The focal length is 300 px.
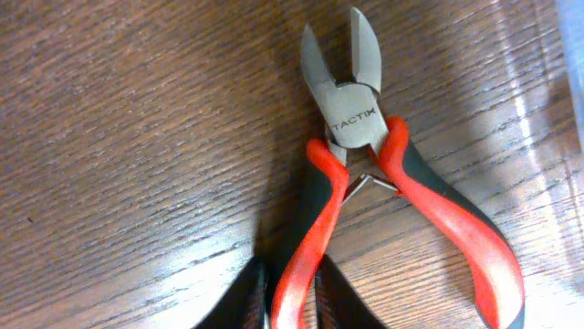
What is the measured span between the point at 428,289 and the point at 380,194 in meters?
0.042

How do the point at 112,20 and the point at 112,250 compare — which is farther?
the point at 112,250

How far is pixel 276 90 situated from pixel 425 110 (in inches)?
1.55

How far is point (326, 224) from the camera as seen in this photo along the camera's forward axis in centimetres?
7.9

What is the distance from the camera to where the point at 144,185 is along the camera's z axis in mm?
86

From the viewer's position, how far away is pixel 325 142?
0.080 metres

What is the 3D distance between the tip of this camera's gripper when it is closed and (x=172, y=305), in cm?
4.5

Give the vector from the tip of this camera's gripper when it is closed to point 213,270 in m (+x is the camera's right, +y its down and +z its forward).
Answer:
(-0.025, 0.001, 0.002)

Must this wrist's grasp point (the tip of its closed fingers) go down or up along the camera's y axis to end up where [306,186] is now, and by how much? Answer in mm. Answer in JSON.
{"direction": "up", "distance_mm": 28}

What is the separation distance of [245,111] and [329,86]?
0.91 inches

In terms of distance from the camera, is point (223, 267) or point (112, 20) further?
point (223, 267)

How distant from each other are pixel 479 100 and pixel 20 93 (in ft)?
0.393

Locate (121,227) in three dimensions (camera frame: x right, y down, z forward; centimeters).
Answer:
(-5.4, 1.9, 9.2)

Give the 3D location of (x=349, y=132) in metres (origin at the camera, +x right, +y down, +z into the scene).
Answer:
(0.014, -0.008, 0.073)

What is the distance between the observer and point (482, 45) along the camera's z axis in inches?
2.82

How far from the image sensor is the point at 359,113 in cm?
7.2

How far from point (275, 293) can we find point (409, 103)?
0.065 m

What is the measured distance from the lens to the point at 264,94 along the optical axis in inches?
3.00

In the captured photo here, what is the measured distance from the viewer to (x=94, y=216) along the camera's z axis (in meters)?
0.090

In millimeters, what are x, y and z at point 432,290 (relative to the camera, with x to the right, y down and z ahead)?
(47, 43, 100)

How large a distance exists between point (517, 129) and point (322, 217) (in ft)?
0.189

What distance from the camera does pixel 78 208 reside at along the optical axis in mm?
89

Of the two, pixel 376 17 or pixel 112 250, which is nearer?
pixel 376 17

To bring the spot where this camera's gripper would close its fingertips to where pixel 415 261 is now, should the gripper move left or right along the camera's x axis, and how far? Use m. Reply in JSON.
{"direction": "right", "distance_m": 0.041}

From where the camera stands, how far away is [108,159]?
0.274 ft
